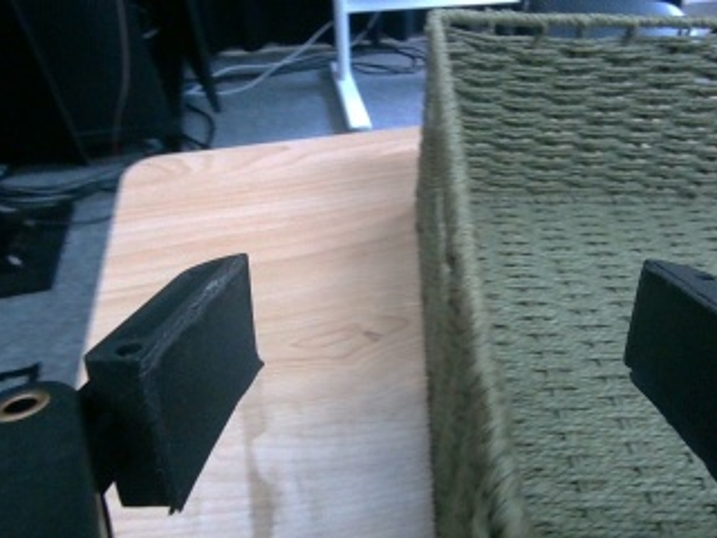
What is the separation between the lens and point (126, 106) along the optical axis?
3.989 ft

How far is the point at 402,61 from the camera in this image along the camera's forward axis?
1941 mm

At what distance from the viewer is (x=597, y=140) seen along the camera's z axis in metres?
0.286

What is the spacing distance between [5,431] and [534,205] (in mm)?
300

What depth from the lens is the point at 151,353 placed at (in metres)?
0.068

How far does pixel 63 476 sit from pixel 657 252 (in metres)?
0.310

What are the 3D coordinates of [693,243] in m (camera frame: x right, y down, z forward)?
(0.205, -0.016, 0.281)

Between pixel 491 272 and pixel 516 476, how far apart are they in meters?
0.194

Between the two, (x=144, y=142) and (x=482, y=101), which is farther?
(x=144, y=142)

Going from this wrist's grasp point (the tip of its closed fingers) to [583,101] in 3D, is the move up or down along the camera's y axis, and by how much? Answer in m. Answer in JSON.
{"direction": "up", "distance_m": 0.105}

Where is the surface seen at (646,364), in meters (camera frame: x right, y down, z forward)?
(0.063, 0.021, 0.101)

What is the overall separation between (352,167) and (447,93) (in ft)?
0.602

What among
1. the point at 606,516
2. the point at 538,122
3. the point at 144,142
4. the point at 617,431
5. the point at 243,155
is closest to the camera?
the point at 606,516

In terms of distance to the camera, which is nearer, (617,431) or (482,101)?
(617,431)

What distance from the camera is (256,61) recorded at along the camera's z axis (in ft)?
6.322

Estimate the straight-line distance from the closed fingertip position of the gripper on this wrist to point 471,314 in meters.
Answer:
0.009

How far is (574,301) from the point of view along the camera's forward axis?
0.840 feet

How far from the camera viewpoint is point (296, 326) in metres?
0.260

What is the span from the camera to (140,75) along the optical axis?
1.219 m

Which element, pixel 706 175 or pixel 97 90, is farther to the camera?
pixel 97 90

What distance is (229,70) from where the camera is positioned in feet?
6.203

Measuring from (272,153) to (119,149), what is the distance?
123.0 centimetres

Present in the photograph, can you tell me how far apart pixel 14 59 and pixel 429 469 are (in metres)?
1.284

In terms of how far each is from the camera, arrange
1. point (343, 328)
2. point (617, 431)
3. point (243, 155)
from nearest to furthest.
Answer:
point (617, 431), point (343, 328), point (243, 155)

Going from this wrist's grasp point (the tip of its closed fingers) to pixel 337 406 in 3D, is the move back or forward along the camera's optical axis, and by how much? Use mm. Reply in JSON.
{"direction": "forward", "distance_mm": 113}

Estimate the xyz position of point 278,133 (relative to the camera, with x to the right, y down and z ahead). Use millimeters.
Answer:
(-252, -434, 1582)

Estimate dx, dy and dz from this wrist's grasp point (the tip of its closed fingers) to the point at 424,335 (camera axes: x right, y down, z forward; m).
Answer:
(0.015, 0.026, 0.132)
